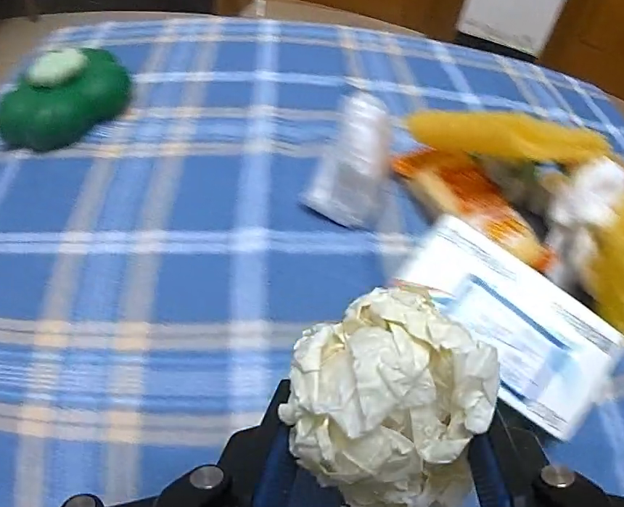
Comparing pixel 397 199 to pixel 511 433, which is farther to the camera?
pixel 397 199

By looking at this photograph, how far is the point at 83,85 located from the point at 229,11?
1.716 m

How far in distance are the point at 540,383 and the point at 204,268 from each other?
0.143 meters

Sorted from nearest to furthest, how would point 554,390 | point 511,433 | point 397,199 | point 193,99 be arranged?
1. point 511,433
2. point 554,390
3. point 397,199
4. point 193,99

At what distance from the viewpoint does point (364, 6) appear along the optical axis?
177.0cm

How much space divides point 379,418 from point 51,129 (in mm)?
236

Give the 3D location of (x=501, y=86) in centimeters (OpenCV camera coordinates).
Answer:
(15.5, -14.5, 33.7)

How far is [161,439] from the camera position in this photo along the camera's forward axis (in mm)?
142

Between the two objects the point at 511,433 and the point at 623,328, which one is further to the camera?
the point at 623,328

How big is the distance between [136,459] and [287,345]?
0.073 m

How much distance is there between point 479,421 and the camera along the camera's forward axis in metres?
0.088

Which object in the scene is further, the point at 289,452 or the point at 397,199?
the point at 397,199

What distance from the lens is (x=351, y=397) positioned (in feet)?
0.296

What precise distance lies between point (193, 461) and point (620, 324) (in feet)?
0.574

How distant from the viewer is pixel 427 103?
0.298 metres

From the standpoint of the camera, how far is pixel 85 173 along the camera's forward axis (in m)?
0.221

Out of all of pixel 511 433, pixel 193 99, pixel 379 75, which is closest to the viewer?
pixel 511 433

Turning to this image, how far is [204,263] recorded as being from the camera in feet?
0.627

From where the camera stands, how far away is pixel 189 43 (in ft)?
1.067

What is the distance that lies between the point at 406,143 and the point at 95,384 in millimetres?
212

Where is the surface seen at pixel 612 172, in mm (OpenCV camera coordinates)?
(152, -44, 189)

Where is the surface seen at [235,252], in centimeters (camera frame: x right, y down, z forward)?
(-3.4, -0.1, 19.6)

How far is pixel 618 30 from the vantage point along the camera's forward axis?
1.507m
